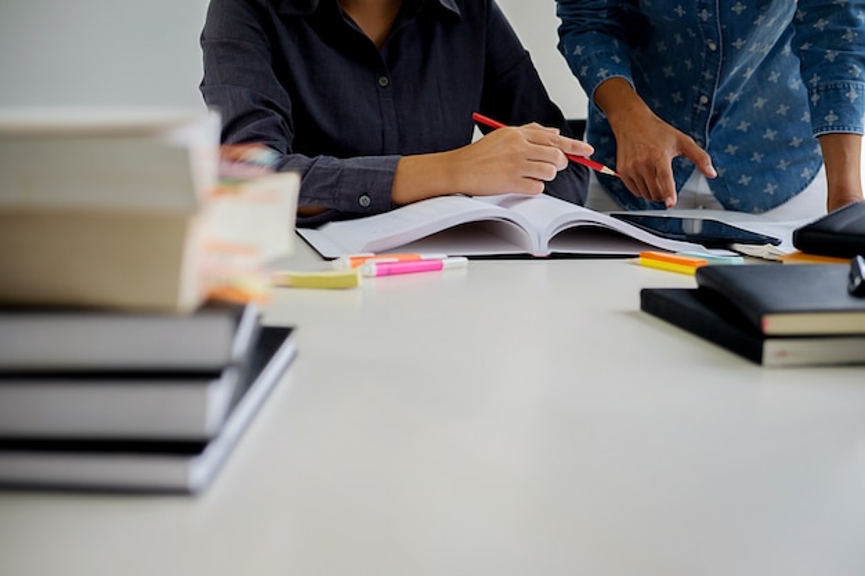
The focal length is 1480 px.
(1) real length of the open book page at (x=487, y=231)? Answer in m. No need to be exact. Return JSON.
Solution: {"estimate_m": 0.4}
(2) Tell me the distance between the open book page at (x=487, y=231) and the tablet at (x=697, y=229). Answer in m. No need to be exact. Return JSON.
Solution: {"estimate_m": 0.2}
